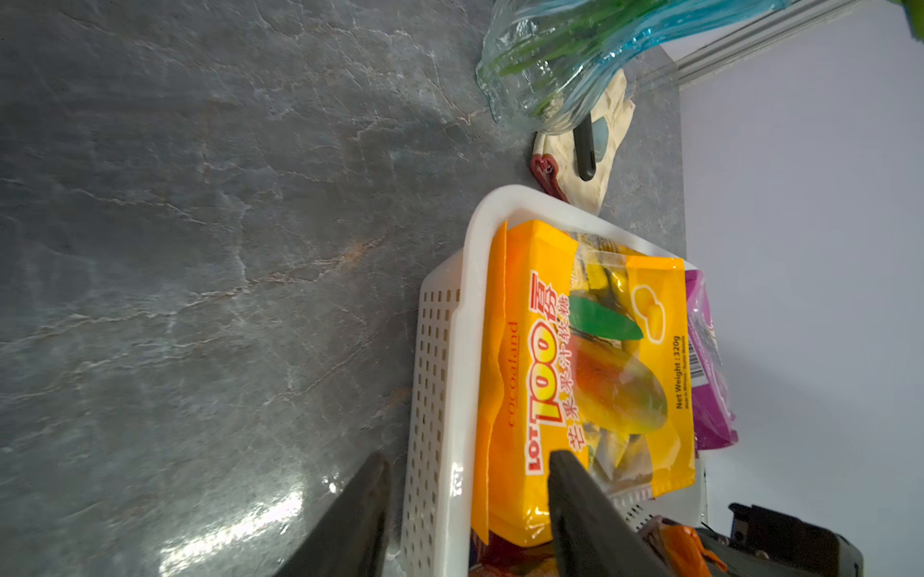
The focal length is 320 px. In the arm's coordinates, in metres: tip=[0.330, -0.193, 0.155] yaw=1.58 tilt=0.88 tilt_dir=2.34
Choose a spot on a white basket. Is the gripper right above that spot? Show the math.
White basket: pixel (464, 350)
Going straight down, the gripper lands at: (317, 389)
Offset right in the picture ≈ 0.026 m
Offset up in the picture ≈ 0.028 m
Picture right, in the arm's axes = (cos(yaw), sin(yaw)) = (cos(1.58), sin(1.58)) = (-0.009, 1.000)
Picture up, in the arm's axes = (-sin(yaw), cos(yaw)) = (-1.000, -0.009)
Move = offset right · picture right + offset up · picture up = 0.026 · (-0.009, 1.000) + 0.028 · (-1.000, -0.009) = (-0.028, 0.026) m
Goal = tip + move = (0.330, -0.193) + (-0.028, 0.026) = (0.302, -0.167) m
Distance to move = √((-0.028)² + 0.026²) = 0.038 m
Lined up (within 0.02 m)? 0.038 ≥ 0.02, so no
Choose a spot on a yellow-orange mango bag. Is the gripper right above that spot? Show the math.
Yellow-orange mango bag: pixel (575, 374)
Going straight down, the gripper lands at: (317, 389)
Offset right in the picture ≈ 0.079 m
Offset up in the picture ≈ 0.014 m
Picture right, in the arm's axes = (cos(yaw), sin(yaw)) = (cos(1.58), sin(1.58)) = (-0.009, 1.000)
Picture up, in the arm's axes = (-sin(yaw), cos(yaw)) = (-1.000, -0.009)
Move = offset right · picture right + offset up · picture up = 0.079 · (-0.009, 1.000) + 0.014 · (-1.000, -0.009) = (-0.015, 0.079) m
Goal = tip + move = (0.330, -0.193) + (-0.015, 0.079) = (0.315, -0.114) m
Distance to move = √((-0.015)² + 0.079²) = 0.080 m
Lined up (within 0.02 m)? 0.080 ≥ 0.02, so no
